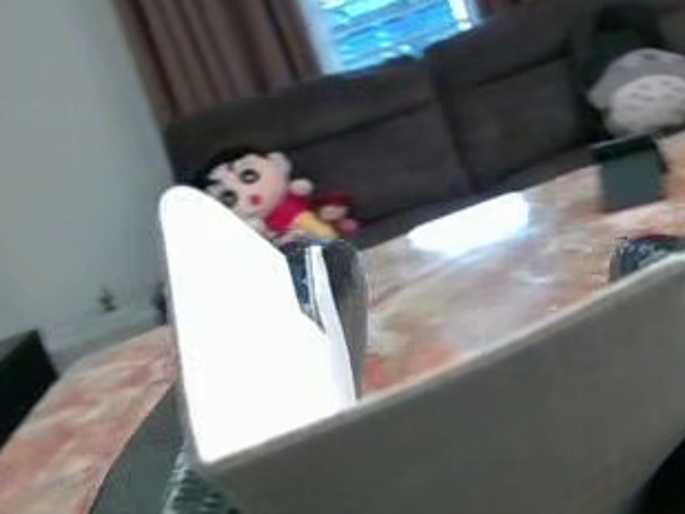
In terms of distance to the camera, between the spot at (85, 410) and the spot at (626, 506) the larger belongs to the spot at (85, 410).
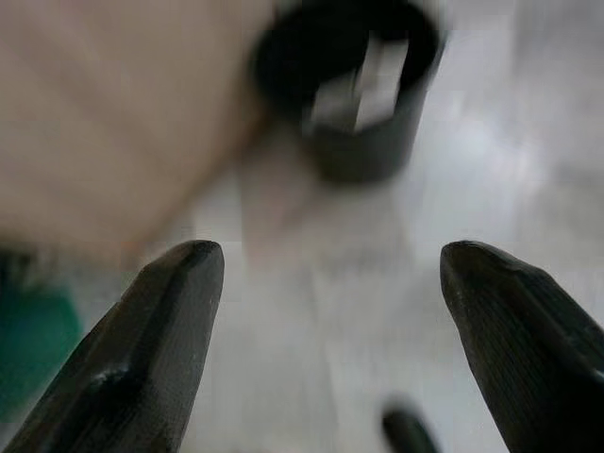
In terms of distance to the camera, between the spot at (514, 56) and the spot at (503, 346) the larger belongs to the spot at (514, 56).
